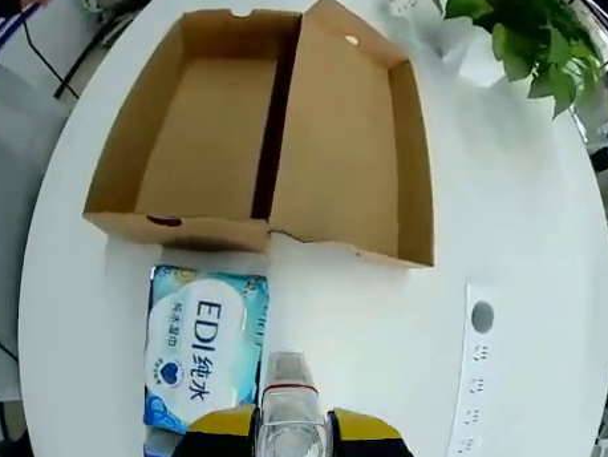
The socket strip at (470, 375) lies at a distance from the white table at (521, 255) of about 7.6 inches.
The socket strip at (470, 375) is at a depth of 10.3 inches.
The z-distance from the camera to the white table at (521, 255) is 12.7 inches.
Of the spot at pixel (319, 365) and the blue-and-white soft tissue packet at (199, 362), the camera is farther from the spot at pixel (319, 365).
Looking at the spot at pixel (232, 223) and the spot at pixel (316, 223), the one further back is the spot at pixel (316, 223).
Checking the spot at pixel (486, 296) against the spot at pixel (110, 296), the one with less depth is the spot at pixel (110, 296).
